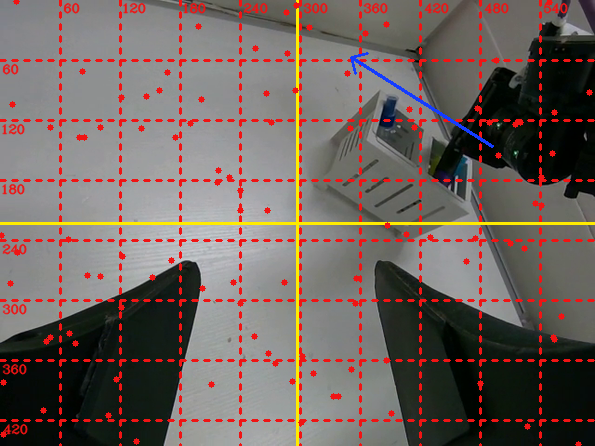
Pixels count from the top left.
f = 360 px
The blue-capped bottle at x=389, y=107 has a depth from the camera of forty-nine centimetres.
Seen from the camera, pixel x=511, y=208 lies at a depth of seventy-five centimetres.
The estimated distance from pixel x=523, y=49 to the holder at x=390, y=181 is forty-six centimetres.
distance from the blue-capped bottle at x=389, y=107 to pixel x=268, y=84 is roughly twenty-one centimetres
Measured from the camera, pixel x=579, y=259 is sixty-six centimetres away.
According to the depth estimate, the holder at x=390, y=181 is fifty centimetres from the camera.
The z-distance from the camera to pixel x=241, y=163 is fifty-one centimetres.
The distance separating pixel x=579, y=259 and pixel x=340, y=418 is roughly fifty-four centimetres.
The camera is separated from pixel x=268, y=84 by fifty-eight centimetres.
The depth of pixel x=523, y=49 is sixty-nine centimetres.
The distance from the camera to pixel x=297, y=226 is fifty-two centimetres.
